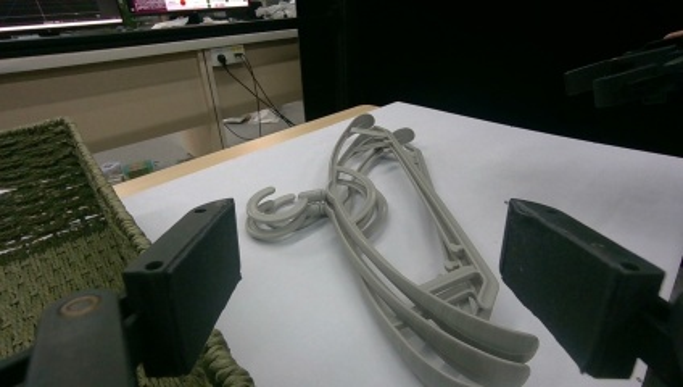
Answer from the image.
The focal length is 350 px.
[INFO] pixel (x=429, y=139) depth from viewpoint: 22.6 in.
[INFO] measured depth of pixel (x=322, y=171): 19.0 in.
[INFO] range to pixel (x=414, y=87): 45.7 in.
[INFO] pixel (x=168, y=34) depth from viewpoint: 51.6 in.
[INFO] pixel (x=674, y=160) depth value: 19.1 in.
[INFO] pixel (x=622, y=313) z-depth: 2.6 in.
